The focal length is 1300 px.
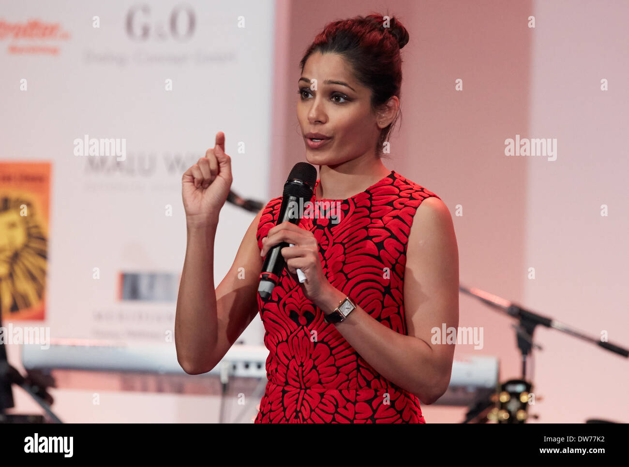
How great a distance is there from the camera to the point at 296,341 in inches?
98.3

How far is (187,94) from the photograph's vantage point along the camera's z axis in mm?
5676

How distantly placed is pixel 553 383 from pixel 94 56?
2443mm

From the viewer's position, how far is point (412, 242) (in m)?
2.46

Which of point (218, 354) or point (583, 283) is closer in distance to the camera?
point (218, 354)

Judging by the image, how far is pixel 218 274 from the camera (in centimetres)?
557

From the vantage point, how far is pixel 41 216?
19.2ft

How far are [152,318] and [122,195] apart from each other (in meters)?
0.57

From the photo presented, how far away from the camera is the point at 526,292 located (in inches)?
211

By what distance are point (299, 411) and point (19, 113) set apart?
3797mm

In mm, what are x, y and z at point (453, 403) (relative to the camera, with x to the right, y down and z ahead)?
(573, 703, 5391)

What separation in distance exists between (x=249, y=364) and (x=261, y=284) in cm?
297

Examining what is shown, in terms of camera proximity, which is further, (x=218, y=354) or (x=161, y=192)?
(x=161, y=192)

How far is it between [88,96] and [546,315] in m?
2.21

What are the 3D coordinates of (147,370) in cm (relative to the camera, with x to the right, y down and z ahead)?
(-67, 56, 528)

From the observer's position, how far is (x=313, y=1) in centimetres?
524

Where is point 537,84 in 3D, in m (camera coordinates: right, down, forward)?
(0.92, -0.62, 5.37)

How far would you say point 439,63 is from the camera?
520 centimetres

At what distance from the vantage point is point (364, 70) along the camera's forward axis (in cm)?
256

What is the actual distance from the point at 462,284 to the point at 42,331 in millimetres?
1871

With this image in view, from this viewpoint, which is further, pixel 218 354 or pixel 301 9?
pixel 301 9
